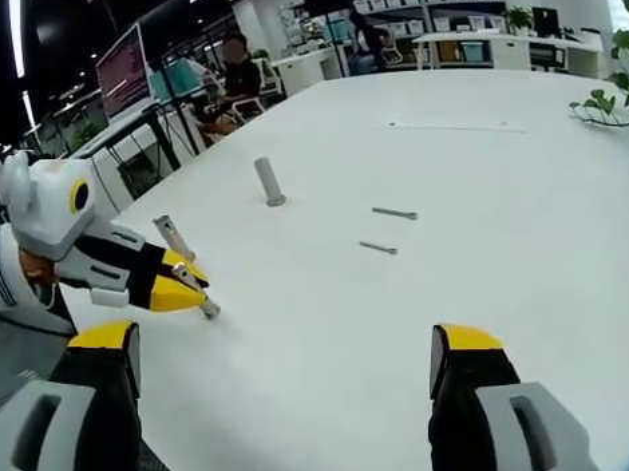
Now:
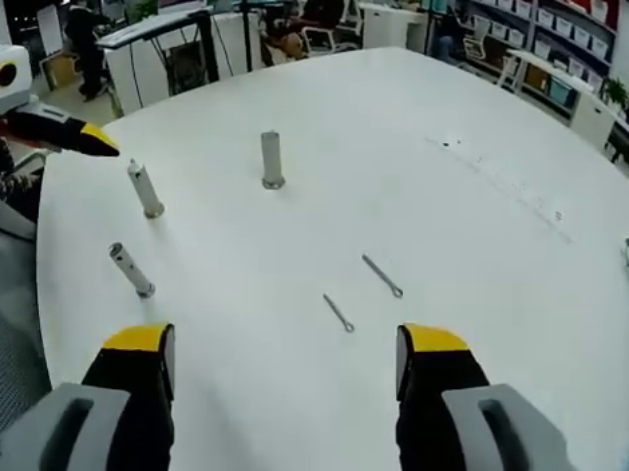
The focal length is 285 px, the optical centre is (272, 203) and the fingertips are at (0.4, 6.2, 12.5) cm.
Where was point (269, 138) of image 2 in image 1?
[262, 164]
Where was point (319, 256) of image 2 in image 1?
[340, 224]
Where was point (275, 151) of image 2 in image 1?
[269, 174]
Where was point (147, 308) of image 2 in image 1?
[218, 323]
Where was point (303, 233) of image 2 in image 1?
[319, 218]
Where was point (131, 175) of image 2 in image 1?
[160, 226]
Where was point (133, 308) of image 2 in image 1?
[205, 331]
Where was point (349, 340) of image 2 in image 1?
[397, 258]
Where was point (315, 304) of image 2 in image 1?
[357, 250]
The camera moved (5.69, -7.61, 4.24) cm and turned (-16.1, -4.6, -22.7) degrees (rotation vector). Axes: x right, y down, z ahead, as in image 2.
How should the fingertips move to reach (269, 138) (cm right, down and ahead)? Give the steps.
Match in image 1: (262, 164)
Lens distortion: small
With the camera's turn undone = (262, 164) rotated by (16.1, 4.6, 22.7) degrees = (318, 82)
Shift in y = 82 − 138 = -56 px
Pixels from centre = 82 − 203 = -121 px
Depth = (focal length × move down − pixels from centre × move ahead) ÷ shift = (285 × (-7.61) − (-121) × 4.24) ÷ (-56) = (-2168.85 − (-513.04)) ÷ (-56) = -1655.81 ÷ (-56) = 29.6 cm
Right of the camera = (x − centre x) × depth ÷ focal length = (269 − 272) × 29.6 ÷ 285 = -0.3 cm
Down from the camera = (y − centre y) × depth ÷ focal length = (138 − 203) × 29.6 ÷ 285 = -6.8 cm
Offset = (right, down, depth) − fingertips = (-0.3, -6.8, 29.6) − (0.4, 6.2, 12.5) = (-0.7, -13.0, 17.1) cm
Between the fingers? no
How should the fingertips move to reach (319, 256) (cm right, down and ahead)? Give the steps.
Match in image 1: (340, 224)
Lens distortion: small
With the camera's turn undone = (340, 224) rotated by (16.1, 4.6, 22.7) degrees = (367, 175)
Shift in y = 175 − 256 = -81 px
Pixels from centre = 175 − 203 = -28 px
Depth = (focal length × move down − pixels from centre × move ahead) ÷ shift = (285 × (-7.61) − (-28) × 4.24) ÷ (-81) = (-2168.85 − (-118.72)) ÷ (-81) = -2050.13 ÷ (-81) = 25.3 cm
Right of the camera ≈ 4.3 cm
Down from the camera ≈ 4.8 cm
Offset = (right, down, depth) − fingertips = (4.3, 4.8, 25.3) − (0.4, 6.2, 12.5) = (3.9, -1.4, 12.8) cm
Between the fingers? no
